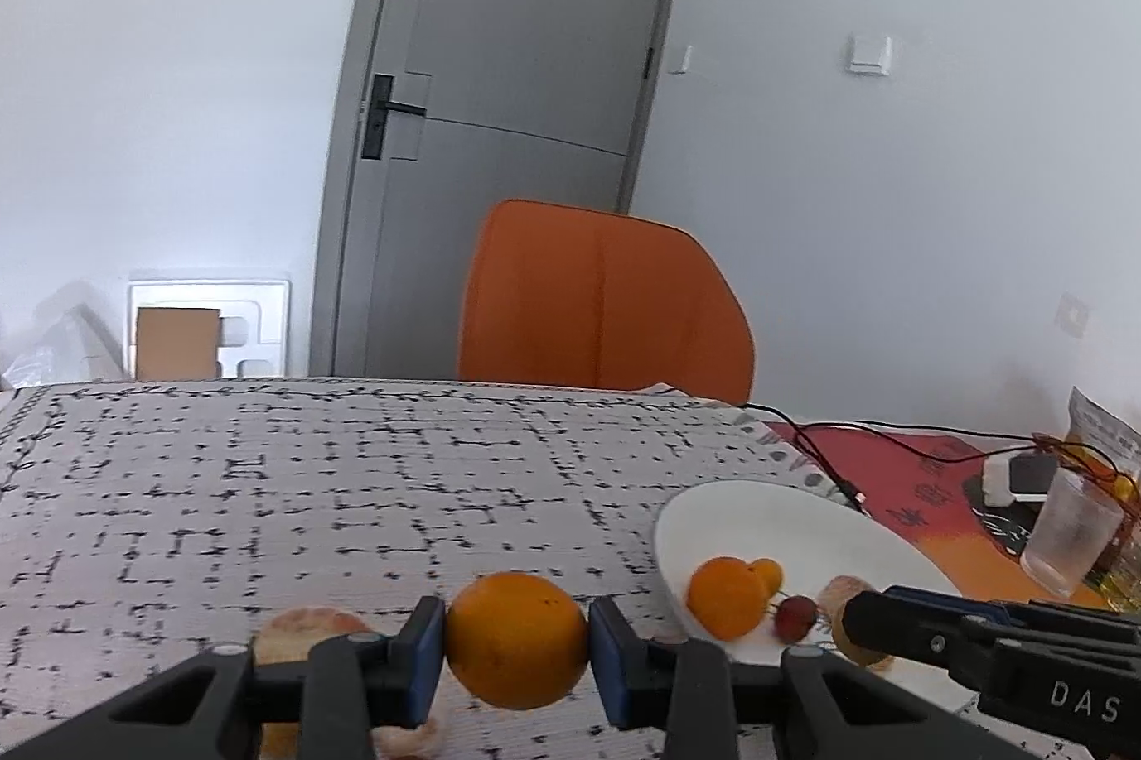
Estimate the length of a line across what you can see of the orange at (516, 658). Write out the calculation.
Actual span ≈ 3.1 cm
Edges: (516, 572), (516, 709)
Span in pixels = 709 - 572 = 137 px
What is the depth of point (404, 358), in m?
1.733
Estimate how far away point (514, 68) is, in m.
1.425
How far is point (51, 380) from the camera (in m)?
1.188
